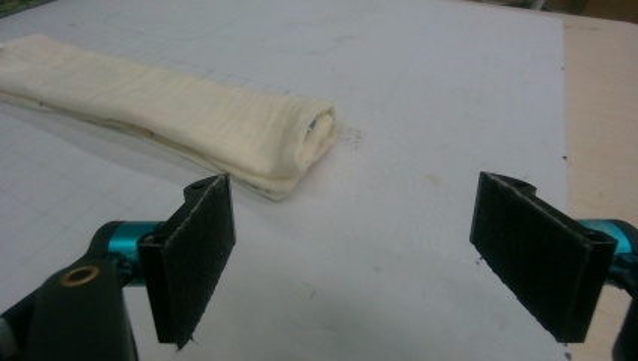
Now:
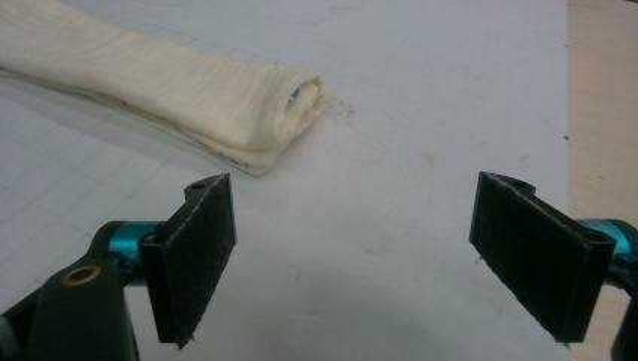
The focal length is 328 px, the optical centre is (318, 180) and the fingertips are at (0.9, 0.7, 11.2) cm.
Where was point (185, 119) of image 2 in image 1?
[212, 149]
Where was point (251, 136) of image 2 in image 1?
[274, 165]
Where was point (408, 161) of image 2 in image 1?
[413, 183]
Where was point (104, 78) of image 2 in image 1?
[135, 112]
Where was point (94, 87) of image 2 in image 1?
[125, 120]
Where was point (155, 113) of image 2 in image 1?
[182, 143]
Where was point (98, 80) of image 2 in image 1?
[133, 114]
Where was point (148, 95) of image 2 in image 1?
[177, 127]
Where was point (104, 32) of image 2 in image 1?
[132, 69]
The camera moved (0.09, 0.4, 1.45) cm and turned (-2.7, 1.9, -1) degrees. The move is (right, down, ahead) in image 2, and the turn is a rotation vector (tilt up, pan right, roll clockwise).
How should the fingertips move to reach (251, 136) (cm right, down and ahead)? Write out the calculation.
In image 1: (274, 165)
Lens distortion: small, but the shift is too small to rely on once the turn is undone
Depth by eye ≈ 16.5 cm
Right of the camera = (x − centre x) × depth / focal length = (251 − 318) × 16.5 / 328 = -3.4 cm
Down from the camera = (y − centre y) × depth / focal length = (136 − 180) × 16.5 / 328 = -2.2 cm
From the fingertips = (right, down, depth) − fingertips = (-3.4, -2.2, 16.5) − (0.9, 0.7, 11.2) = (-4.3, -2.9, 5.3) cm
Between the fingers? no
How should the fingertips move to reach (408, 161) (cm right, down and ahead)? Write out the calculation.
In image 1: (413, 183)
Lens distortion: small
Corrected for the turn = (413, 183) rotated by (2.7, -1.9, 1) degrees = (401, 169)
Shift in y = 169 − 161 = 8 px, too small to triangulate
Depth by eye ≈ 17.8 cm
Right of the camera = (x − centre x) × depth / focal length = (408 − 318) × 17.8 / 328 = 4.9 cm
Down from the camera = (y − centre y) × depth / focal length = (161 − 180) × 17.8 / 328 = -1.0 cm
From the fingertips = (right, down, depth) − fingertips = (4.9, -1.0, 17.8) − (0.9, 0.7, 11.2) = (4.0, -1.7, 6.6) cm
Between the fingers? no
